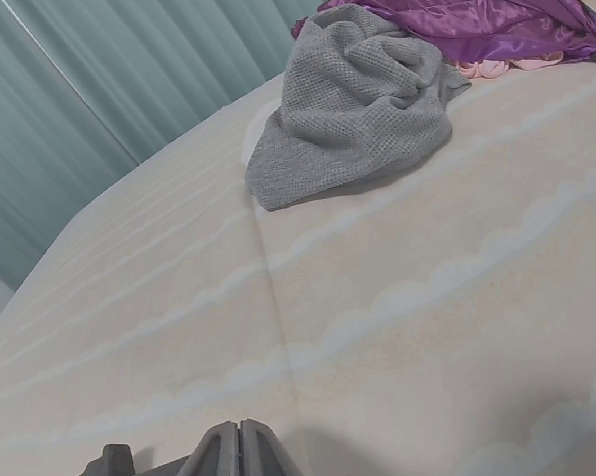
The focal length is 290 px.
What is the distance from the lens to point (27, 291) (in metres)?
0.574

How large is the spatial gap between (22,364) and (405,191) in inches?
19.02

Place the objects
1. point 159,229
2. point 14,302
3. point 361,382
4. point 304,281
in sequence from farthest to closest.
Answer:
point 14,302, point 159,229, point 304,281, point 361,382

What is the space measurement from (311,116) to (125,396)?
236 millimetres

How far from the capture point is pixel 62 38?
96.2cm

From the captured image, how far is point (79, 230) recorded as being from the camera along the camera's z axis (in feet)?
2.462

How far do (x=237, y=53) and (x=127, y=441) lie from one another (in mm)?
1474

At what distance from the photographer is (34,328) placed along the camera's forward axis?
330 millimetres

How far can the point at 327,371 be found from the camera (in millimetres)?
119

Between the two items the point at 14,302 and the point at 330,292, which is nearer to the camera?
the point at 330,292

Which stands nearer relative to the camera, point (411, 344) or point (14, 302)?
point (411, 344)

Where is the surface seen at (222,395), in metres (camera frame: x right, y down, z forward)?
(-0.035, 0.078, 0.128)

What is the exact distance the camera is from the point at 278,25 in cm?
119.3

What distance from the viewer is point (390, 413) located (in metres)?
0.096

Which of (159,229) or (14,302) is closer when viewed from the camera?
(159,229)

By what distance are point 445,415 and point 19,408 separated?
0.372 meters

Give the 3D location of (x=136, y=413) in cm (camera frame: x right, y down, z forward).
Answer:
(-9.2, 10.4, 13.5)

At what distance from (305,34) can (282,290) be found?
20.5 centimetres

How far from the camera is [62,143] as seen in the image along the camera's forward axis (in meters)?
1.226

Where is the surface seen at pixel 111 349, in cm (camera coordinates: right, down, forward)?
(-15.0, 9.0, 19.5)

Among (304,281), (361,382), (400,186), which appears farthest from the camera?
(400,186)

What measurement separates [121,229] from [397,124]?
1.524ft

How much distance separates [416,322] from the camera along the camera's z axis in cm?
12.0
